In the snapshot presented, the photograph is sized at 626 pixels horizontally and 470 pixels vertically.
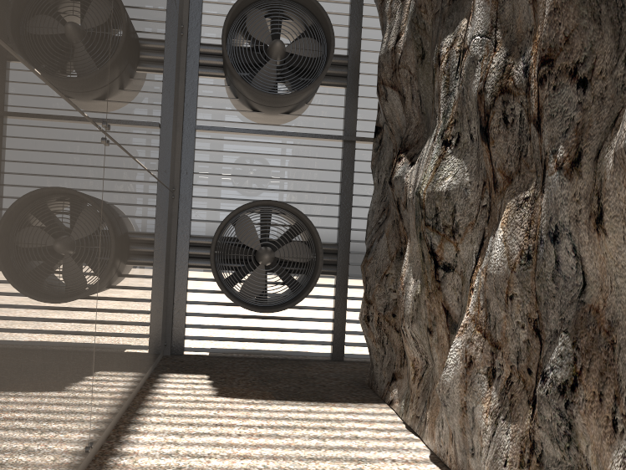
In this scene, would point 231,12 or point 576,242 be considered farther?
point 231,12

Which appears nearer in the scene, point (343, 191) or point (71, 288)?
point (71, 288)

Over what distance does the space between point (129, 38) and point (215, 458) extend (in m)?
3.63

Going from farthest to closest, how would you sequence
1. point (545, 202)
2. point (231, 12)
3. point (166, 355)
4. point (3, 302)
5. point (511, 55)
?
point (166, 355) > point (231, 12) > point (511, 55) > point (545, 202) > point (3, 302)

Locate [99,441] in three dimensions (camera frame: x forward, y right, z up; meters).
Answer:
(6.12, -1.77, -1.71)

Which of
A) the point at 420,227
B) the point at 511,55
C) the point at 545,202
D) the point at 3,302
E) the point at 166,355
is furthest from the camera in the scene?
the point at 166,355

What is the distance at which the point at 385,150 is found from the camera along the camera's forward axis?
32.7 feet

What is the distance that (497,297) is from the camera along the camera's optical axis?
5.09 meters

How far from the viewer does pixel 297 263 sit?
12.0 m

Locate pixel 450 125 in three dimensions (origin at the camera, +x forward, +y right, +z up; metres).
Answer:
(6.46, 1.19, 0.95)

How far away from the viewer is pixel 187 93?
1175cm

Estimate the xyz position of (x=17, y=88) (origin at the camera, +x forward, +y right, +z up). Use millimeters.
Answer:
(3359, -1325, 658)

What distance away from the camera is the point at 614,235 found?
3639 mm

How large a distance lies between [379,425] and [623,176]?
15.4ft

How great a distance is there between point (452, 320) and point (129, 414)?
341cm

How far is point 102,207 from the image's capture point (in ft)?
18.3

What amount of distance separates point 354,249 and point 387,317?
3378 mm

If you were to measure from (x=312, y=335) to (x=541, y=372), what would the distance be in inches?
302

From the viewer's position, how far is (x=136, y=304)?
781 centimetres

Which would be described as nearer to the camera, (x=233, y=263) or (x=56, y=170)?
(x=56, y=170)

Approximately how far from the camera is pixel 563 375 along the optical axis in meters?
4.11

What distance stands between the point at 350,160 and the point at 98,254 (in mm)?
6995

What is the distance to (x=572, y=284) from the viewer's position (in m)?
4.22
